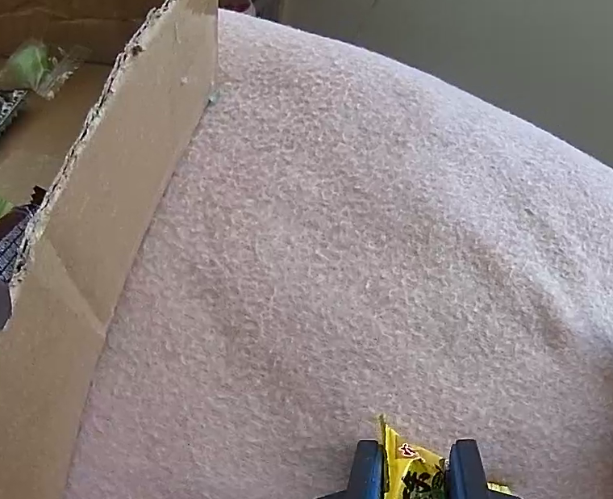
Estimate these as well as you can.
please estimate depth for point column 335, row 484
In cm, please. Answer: 11.4 centimetres
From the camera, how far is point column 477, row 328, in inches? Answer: 5.3 inches
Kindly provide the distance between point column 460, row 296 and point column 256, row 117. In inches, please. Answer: 3.6 inches
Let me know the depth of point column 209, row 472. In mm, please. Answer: 114 millimetres
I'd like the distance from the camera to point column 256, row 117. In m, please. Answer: 0.168 metres
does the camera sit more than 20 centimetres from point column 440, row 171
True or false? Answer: false
